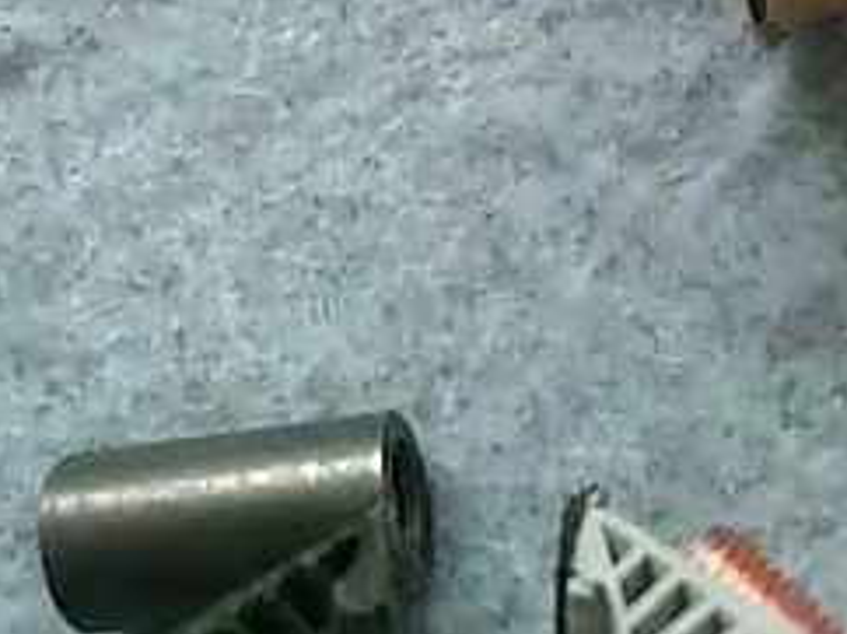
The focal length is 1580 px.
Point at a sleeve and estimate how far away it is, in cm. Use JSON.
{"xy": [190, 509], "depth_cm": 14.5}
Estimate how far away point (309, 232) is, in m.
0.17
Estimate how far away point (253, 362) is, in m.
0.17
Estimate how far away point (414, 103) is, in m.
0.17
